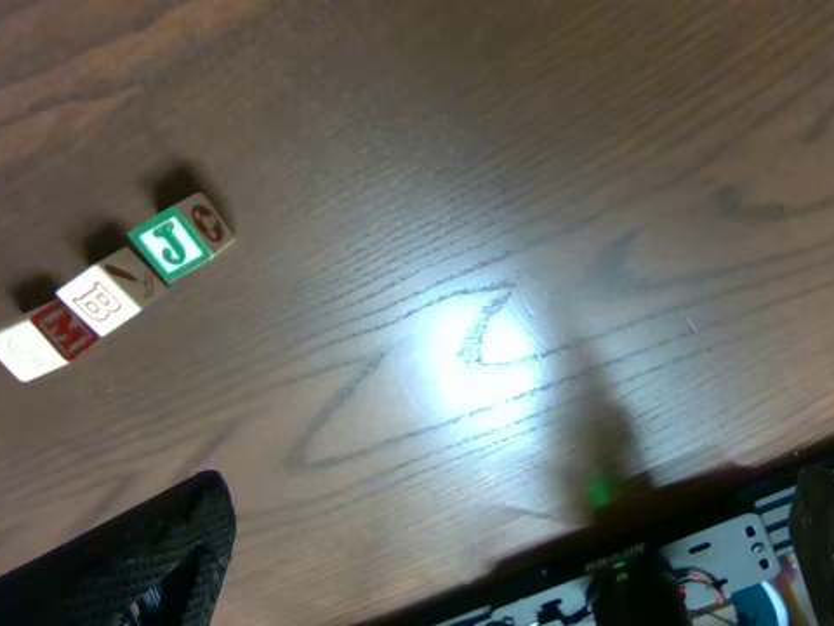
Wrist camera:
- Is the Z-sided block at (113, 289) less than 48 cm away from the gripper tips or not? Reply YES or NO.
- YES
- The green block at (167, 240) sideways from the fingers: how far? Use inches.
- left: 6.5 in
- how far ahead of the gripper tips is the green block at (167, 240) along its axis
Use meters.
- 0.190 m
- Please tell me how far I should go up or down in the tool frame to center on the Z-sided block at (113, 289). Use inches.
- down: 1.4 in
